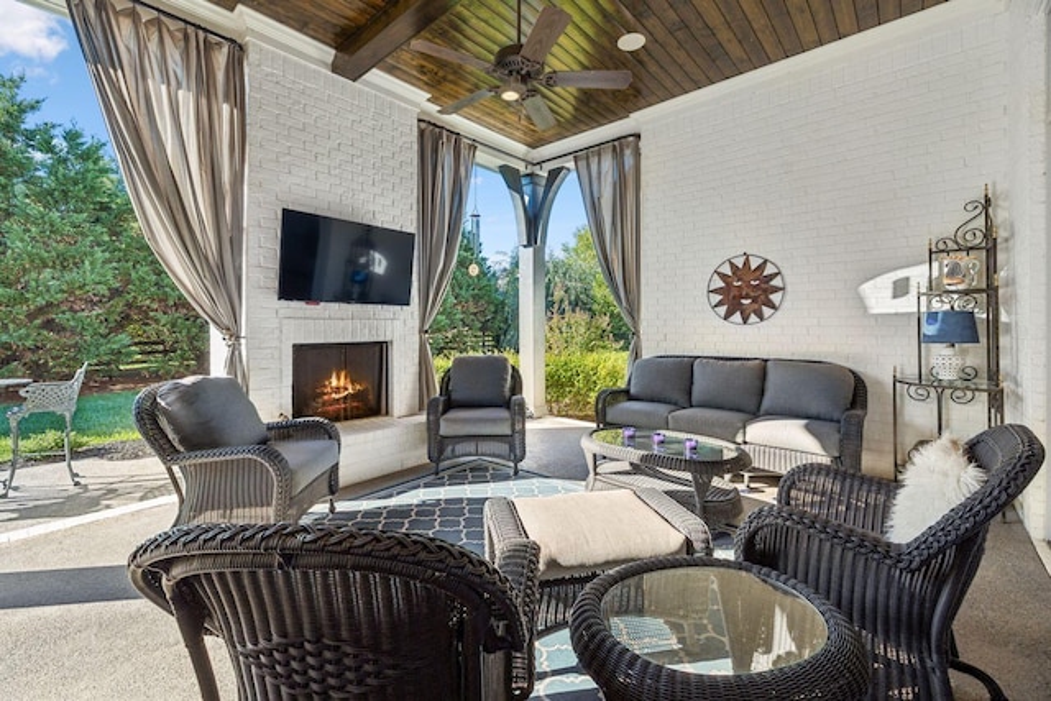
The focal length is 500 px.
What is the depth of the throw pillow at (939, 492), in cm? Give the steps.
Opposite edges: (887, 539), (980, 467)
Real span ≈ 34.2 cm
Span in pixels = √((980 − 887)² + (539 − 467)²) = 118 px
Distance from the camera = focal length × real span / span in pixels = 500 × 34.2 / 118 = 144.9 cm
